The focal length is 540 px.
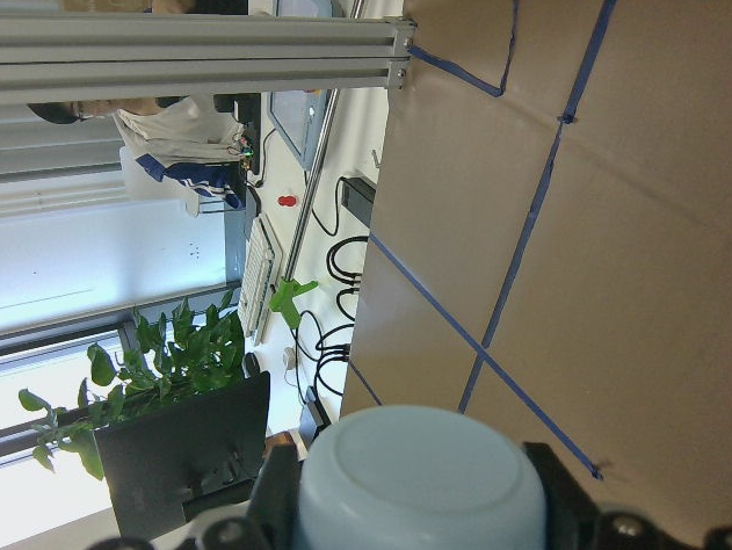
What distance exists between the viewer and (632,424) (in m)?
0.422

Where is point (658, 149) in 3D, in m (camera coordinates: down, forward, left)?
(-0.084, 0.360, -0.196)

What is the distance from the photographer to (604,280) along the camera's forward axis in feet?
1.367

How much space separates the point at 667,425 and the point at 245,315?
1.252m

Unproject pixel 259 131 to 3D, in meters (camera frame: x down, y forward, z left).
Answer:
(-0.318, 1.199, 0.237)

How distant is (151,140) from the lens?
1483 millimetres

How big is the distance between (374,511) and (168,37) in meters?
0.438

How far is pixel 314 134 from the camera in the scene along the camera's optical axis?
893 mm

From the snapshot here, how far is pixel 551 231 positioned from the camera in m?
0.452

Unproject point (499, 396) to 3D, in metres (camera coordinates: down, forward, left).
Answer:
(0.125, 0.556, -0.138)

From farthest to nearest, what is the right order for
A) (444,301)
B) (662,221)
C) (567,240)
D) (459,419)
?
(444,301) → (567,240) → (662,221) → (459,419)

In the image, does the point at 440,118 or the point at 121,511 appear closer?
the point at 440,118

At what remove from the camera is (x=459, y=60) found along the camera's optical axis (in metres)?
0.504

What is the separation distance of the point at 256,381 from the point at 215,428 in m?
0.125

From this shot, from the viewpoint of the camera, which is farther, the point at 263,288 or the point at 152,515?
the point at 263,288

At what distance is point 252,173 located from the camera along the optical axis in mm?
1297

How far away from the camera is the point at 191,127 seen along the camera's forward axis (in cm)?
148.8

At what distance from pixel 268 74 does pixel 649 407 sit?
16.68 inches

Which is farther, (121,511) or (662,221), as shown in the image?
(121,511)

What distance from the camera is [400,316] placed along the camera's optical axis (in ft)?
2.278

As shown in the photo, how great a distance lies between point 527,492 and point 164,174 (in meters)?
1.586

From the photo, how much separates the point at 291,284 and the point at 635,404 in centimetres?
69.1

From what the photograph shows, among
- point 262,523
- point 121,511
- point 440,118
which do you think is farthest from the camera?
point 121,511
